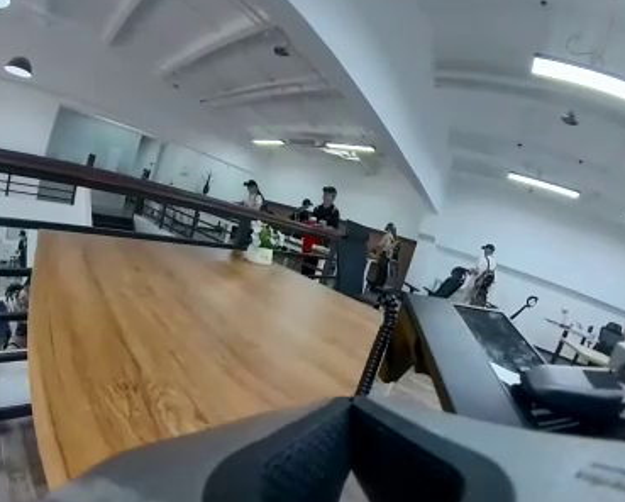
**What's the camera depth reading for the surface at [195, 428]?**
0.25 m.

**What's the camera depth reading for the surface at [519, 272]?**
4.20 m.

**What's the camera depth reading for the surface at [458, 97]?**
3.15 m.

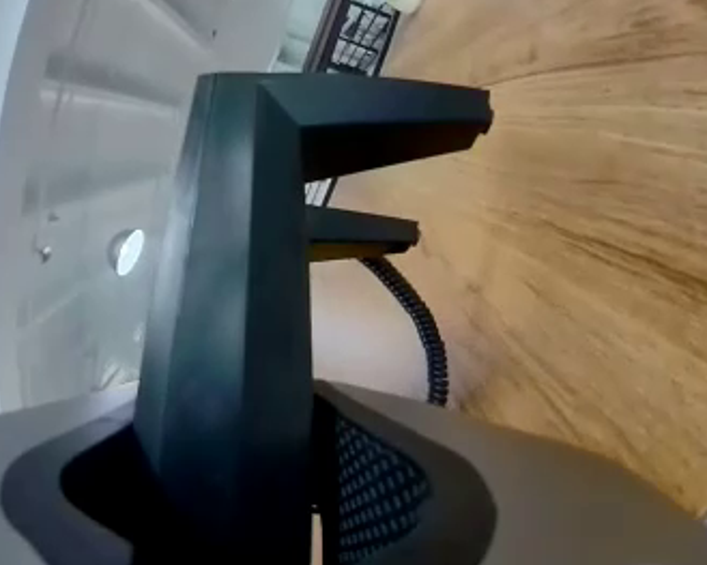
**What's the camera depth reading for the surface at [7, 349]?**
1.22 m.

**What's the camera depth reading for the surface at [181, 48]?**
3.99 m.

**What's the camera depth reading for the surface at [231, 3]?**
4.47 m.

